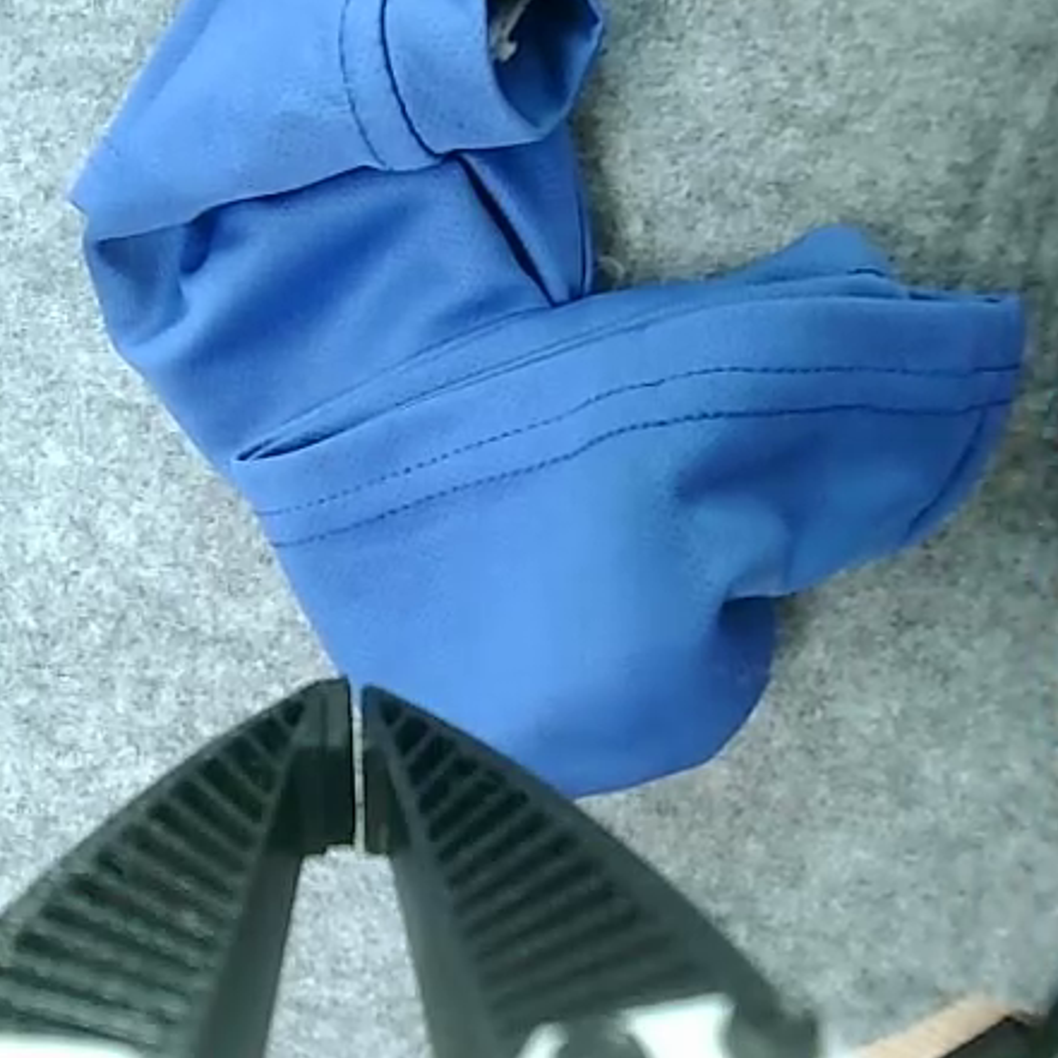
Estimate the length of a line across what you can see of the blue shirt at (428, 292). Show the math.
Actual size ≈ 16.6 cm
Edge pixels: (142, 74), (809, 584)
Apparent size = √((809 - 142)² + (584 - 74)²) = 840 px
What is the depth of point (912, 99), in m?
0.20
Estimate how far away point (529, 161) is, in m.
0.20
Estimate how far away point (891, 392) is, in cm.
17.6
